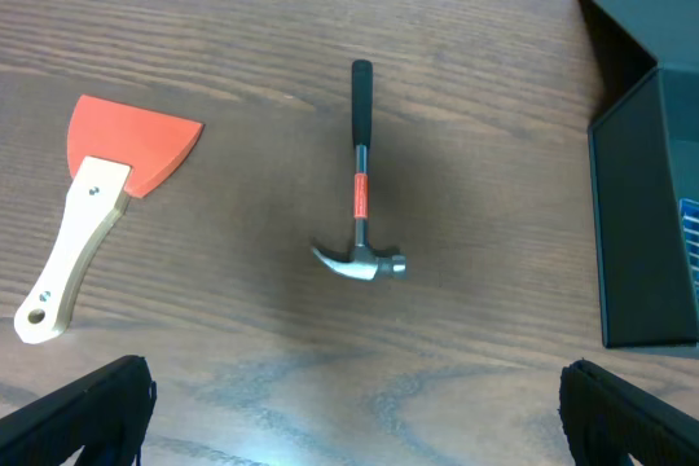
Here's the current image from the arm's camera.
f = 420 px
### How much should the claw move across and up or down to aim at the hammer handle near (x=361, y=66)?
0.3 cm right and 4.3 cm up in the gripper frame.

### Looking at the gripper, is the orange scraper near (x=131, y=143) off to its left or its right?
I'm going with left.

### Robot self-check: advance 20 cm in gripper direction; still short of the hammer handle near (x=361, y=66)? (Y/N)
Y

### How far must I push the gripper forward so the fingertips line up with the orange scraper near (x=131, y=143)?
Approx. 23.7 cm.

